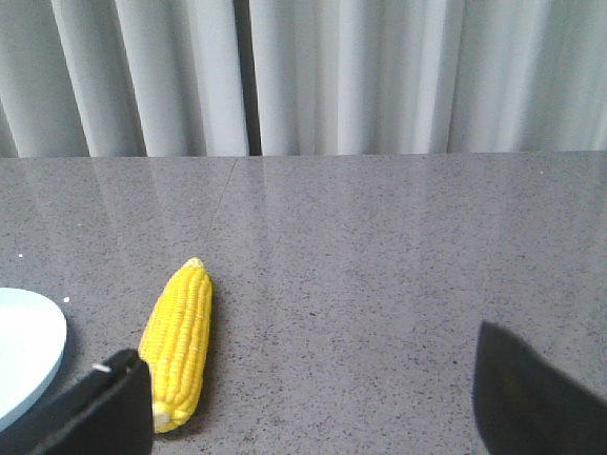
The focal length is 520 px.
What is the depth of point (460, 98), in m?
0.73
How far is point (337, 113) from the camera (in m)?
0.74
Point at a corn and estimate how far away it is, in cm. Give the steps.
Pixel: (175, 341)
Endpoints: (141, 340), (206, 349)
Span in pixels = √((206 − 141)² + (349 − 340)²) = 66 px
True span ≈ 4.8 cm
Distance from the camera = focal length × true span / span in pixels = 520 × 4.8 / 66 = 37.8 cm
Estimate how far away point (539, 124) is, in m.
0.75
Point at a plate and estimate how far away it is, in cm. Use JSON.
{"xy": [18, 323], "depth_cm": 45.2}
